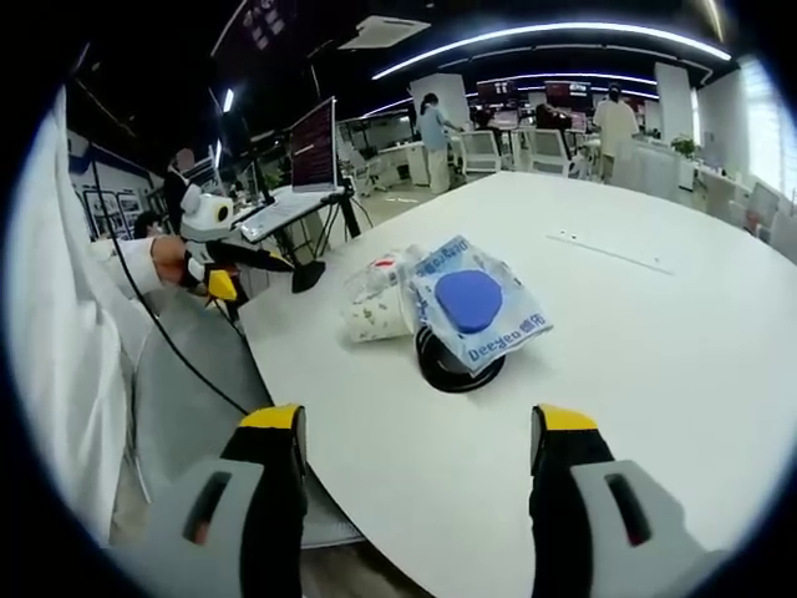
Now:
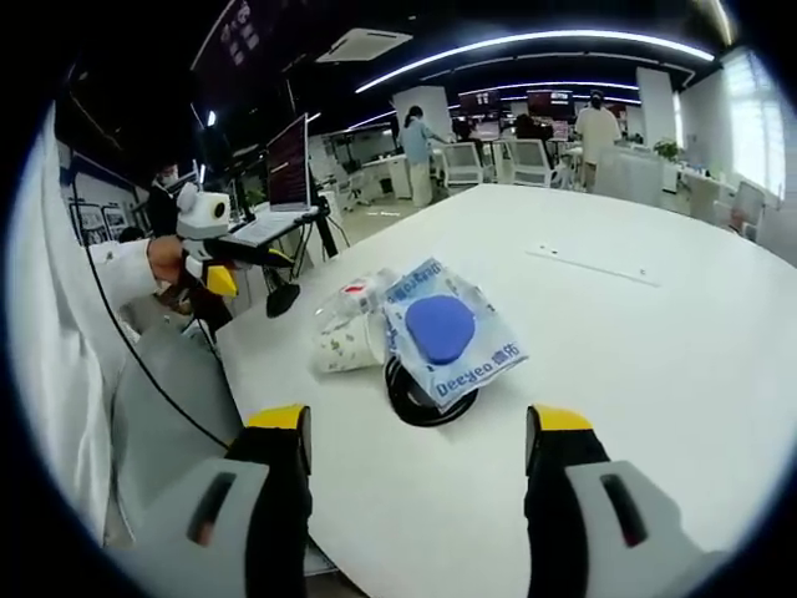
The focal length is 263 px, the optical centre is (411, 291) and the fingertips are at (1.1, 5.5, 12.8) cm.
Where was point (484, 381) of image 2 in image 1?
[513, 347]
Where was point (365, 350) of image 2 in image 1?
[398, 319]
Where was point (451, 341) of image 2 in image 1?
[480, 312]
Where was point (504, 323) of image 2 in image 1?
[531, 295]
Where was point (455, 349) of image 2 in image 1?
[484, 318]
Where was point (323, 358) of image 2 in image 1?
[354, 327]
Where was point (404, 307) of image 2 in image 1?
[433, 280]
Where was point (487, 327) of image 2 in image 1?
[514, 299]
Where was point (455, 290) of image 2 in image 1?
[482, 265]
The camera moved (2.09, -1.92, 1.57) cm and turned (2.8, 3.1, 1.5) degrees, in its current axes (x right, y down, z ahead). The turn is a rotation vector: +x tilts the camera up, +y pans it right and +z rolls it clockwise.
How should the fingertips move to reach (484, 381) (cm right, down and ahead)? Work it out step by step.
Same point in image 1: (513, 347)
Lens distortion: too large to triangulate
Depth ≈ 22.7 cm
Right of the camera ≈ 6.7 cm
Down from the camera ≈ 8.4 cm
From the fingertips = (right, down, depth) − fingertips = (6.7, 8.4, 22.7) − (1.1, 5.5, 12.8) = (5.6, 2.9, 9.9) cm
Would closing now pinch that exact spot? no
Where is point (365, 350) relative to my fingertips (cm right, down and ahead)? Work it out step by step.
Same point in image 1: (398, 319)
Lens distortion: too large to triangulate
Depth ≈ 29.6 cm
Right of the camera ≈ -5.4 cm
Down from the camera ≈ 6.9 cm
From the fingertips = (right, down, depth) − fingertips = (-5.4, 6.9, 29.6) − (1.1, 5.5, 12.8) = (-6.5, 1.4, 16.8) cm
Would closing now pinch that exact spot? no
